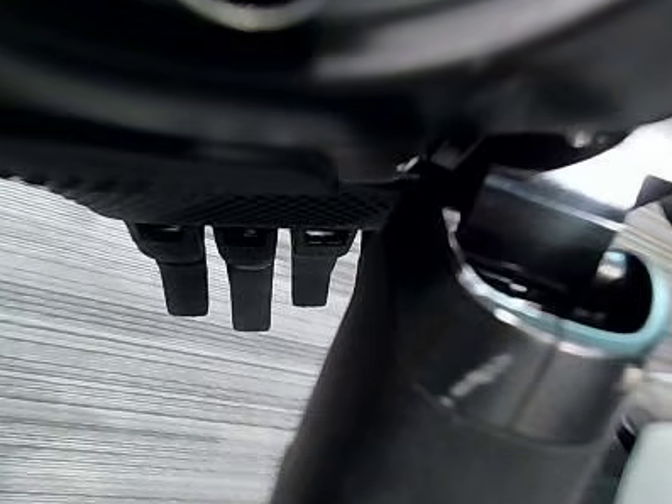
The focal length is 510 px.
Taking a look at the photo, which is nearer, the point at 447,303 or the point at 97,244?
the point at 447,303

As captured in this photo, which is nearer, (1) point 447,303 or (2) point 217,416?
(1) point 447,303

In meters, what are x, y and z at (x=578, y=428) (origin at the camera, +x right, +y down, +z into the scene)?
(0.031, 0.023, 0.065)

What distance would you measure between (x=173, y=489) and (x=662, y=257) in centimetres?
97.1

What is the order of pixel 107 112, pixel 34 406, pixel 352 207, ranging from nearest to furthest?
pixel 107 112, pixel 352 207, pixel 34 406

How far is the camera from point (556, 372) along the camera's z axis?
0.062m

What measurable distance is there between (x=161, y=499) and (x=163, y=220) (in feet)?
1.844

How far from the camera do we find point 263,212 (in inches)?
3.43

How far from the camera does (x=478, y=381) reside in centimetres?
6.4

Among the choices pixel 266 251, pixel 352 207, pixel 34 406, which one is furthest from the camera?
pixel 34 406

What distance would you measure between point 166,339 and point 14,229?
187 millimetres

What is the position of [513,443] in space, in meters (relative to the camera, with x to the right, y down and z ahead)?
(0.023, 0.025, 0.065)

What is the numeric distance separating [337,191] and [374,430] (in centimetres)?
3.5

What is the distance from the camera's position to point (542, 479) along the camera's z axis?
6.7 cm

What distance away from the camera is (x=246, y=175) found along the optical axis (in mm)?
68

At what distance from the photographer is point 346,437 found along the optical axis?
74 mm

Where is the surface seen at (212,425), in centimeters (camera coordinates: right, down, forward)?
(-14.7, 20.5, 58.0)

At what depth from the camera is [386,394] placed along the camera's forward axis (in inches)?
2.75

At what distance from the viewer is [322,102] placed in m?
0.056

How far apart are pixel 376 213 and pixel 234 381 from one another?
1.813 feet

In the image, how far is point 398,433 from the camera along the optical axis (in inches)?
2.72

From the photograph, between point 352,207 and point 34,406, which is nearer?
point 352,207

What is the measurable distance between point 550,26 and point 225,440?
0.608m
